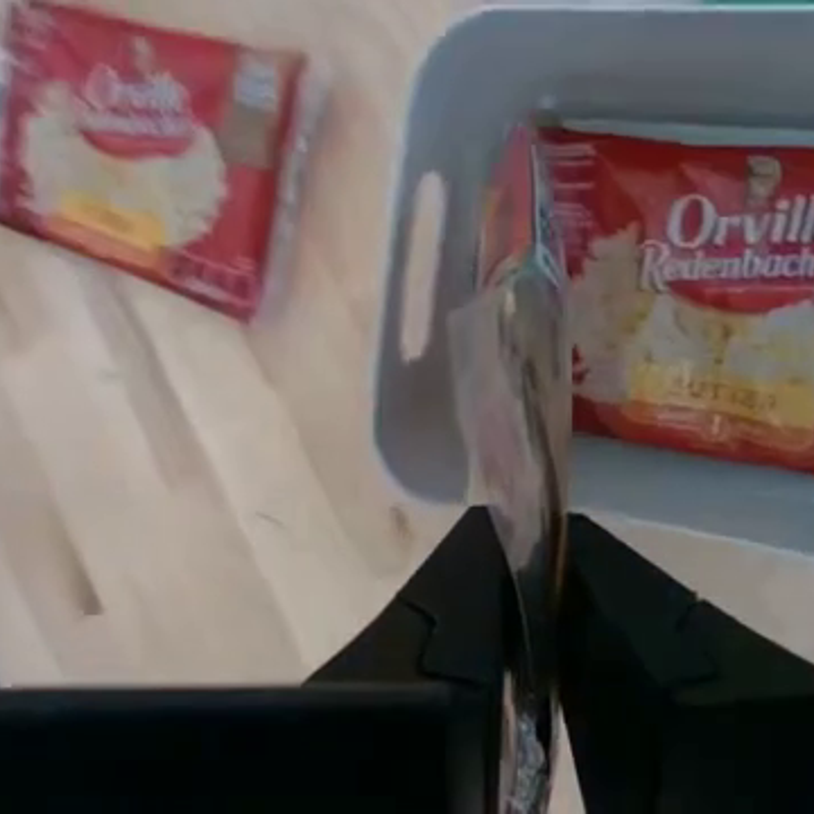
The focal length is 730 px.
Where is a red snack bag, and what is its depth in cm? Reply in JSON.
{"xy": [799, 274], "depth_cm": 22.6}
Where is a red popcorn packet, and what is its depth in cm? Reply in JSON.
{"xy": [141, 134], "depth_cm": 30.5}
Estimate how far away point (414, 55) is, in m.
0.284
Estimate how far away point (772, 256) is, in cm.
22.7
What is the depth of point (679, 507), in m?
0.219
